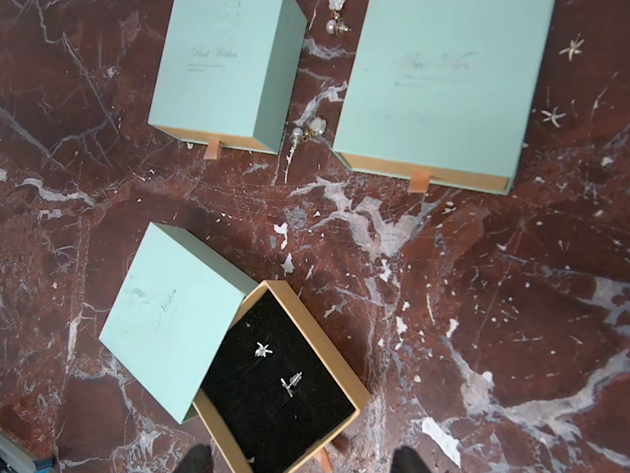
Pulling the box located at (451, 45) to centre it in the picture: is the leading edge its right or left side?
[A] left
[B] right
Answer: A
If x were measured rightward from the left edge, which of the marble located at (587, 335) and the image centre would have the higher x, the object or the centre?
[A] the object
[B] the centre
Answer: A
